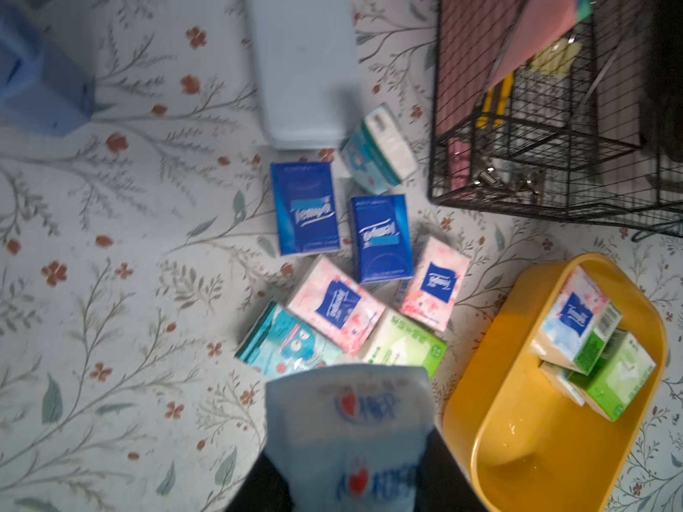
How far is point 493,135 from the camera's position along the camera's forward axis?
0.307 m

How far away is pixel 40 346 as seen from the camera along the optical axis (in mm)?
223

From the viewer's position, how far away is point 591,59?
348 mm

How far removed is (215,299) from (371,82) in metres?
0.245

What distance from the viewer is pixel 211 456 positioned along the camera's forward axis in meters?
0.248

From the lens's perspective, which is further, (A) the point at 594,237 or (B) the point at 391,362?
(A) the point at 594,237

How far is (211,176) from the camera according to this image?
25.2 centimetres

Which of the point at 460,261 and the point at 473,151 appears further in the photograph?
the point at 460,261

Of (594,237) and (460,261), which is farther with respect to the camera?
(594,237)

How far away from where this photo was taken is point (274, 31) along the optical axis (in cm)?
23.8

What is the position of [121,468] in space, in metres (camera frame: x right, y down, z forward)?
(-0.175, 0.159, 0.233)

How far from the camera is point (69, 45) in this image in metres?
0.230

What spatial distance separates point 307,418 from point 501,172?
1.109 ft

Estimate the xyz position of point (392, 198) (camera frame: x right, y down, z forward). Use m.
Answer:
(0.047, -0.049, 0.259)

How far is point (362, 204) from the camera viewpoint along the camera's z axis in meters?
0.253

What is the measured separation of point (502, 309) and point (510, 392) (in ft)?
0.285

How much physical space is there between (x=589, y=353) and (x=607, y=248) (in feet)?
0.528
